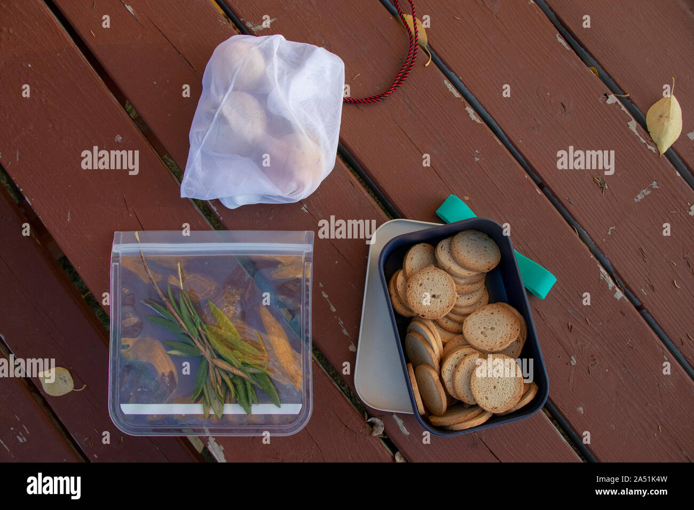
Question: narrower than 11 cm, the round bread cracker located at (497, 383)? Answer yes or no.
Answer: Yes

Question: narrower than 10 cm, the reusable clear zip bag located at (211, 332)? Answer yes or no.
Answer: No

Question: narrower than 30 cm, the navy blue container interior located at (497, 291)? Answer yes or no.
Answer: Yes

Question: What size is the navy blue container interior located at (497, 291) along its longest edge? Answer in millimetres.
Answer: I make the navy blue container interior located at (497, 291) about 204 mm.

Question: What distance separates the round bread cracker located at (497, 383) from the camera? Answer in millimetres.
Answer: Somewhere near 479 mm.

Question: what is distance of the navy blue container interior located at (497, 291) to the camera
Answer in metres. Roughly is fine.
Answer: It's about 0.53 m away.

